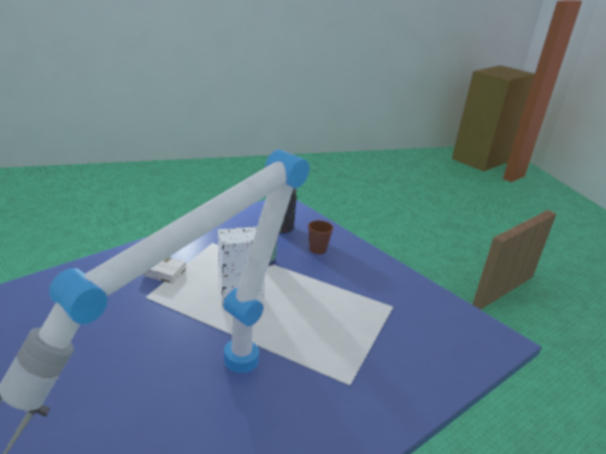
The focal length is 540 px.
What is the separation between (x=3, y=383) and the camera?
67.8 centimetres

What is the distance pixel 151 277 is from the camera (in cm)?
131.9

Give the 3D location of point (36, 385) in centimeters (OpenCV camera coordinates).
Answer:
(-35.2, 21.1, 67.5)

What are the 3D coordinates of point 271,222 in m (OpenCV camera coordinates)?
(-0.059, -0.008, 0.973)

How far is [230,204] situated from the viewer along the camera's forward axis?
2.801 ft

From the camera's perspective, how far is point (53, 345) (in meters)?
0.679

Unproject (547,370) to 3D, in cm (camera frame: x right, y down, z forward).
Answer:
(104.7, 62.4, 244.4)

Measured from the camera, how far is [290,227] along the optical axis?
1.564 metres

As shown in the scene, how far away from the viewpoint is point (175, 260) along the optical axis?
134.9cm

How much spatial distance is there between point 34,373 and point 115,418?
1.064 feet

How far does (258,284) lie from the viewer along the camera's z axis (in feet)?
3.315

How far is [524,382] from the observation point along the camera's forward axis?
2.365m

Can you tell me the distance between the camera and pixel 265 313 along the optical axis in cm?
124.7

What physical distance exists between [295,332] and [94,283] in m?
0.594
